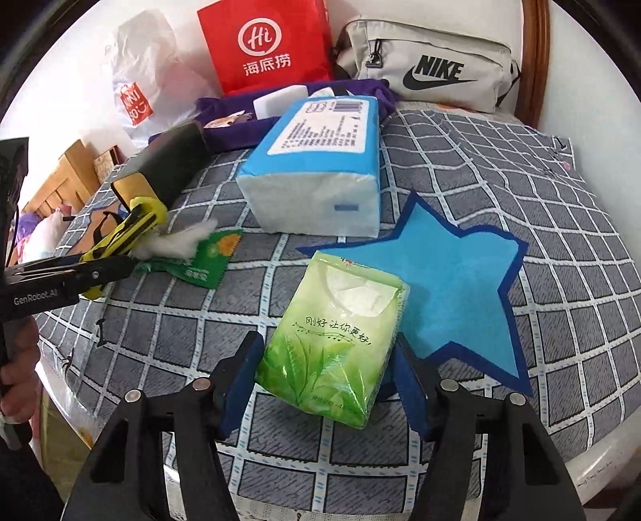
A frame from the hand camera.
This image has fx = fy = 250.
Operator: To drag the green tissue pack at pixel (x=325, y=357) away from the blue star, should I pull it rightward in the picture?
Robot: No.
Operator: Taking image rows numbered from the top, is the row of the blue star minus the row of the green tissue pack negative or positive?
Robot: Negative.
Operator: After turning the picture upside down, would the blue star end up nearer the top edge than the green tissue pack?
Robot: No.
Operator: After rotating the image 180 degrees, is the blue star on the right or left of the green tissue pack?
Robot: Left.
